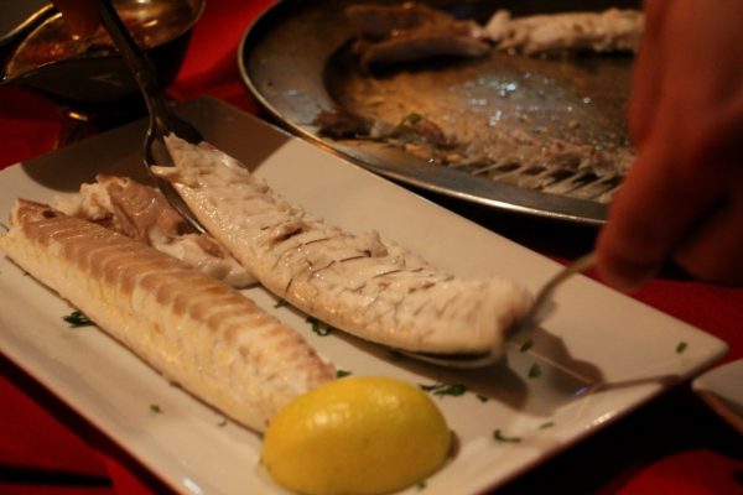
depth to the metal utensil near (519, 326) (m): 0.59
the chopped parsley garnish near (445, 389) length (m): 0.02
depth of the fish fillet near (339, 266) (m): 0.67
